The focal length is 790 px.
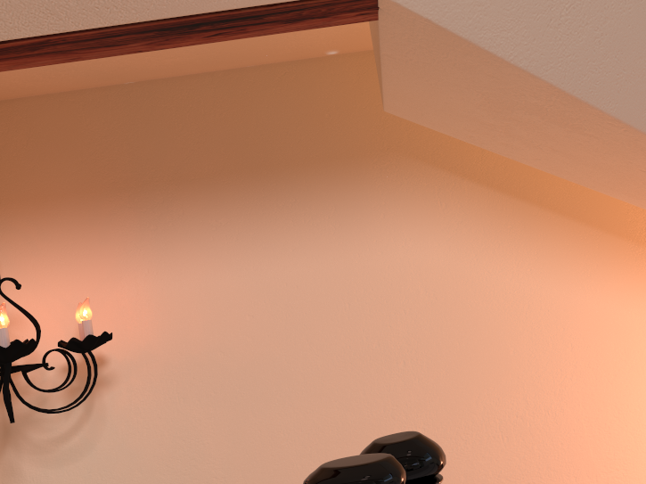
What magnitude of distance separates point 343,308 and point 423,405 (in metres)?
0.41

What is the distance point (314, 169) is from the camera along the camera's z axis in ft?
8.76

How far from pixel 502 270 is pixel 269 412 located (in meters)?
0.90

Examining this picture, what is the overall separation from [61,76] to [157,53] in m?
0.35

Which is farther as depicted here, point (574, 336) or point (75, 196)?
point (75, 196)

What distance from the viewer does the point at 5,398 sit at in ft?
6.63

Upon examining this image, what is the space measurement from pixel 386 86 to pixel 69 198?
134 centimetres

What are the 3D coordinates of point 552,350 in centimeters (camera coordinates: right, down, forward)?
(75, 36, 254)

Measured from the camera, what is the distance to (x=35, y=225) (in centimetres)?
273

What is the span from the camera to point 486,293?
2.57 metres

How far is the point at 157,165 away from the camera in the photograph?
8.93 feet

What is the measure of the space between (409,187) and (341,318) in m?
0.49

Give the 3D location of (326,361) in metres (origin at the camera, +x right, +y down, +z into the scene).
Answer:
(0.01, 0.39, 2.60)

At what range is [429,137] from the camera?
8.69ft

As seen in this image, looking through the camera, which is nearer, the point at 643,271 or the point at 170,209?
the point at 643,271

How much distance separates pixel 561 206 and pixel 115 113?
1540 millimetres

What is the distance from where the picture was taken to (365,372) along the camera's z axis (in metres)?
2.59

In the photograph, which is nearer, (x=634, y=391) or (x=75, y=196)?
(x=634, y=391)

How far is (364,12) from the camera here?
1412 mm

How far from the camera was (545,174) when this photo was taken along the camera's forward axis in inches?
102

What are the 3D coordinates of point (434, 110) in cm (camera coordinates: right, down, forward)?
(27, -32, 189)
